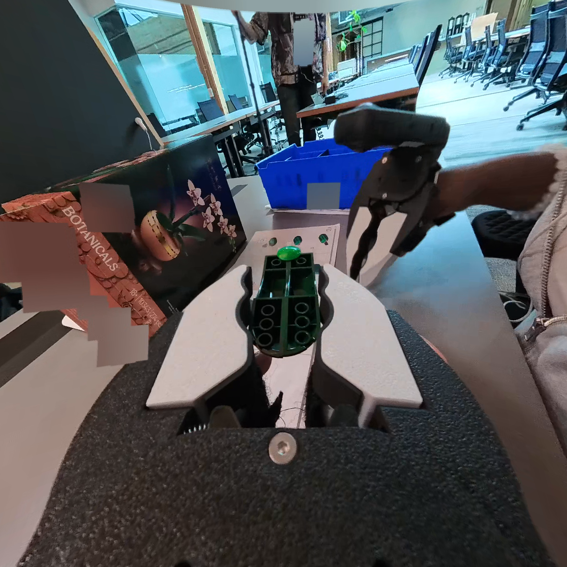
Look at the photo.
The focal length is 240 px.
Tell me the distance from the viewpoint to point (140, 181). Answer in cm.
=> Around 26.2 cm.
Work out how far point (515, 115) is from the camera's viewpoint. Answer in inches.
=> Around 119.1 in.
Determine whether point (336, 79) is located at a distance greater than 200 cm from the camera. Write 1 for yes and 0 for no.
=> 1
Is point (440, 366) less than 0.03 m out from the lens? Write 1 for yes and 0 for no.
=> 0
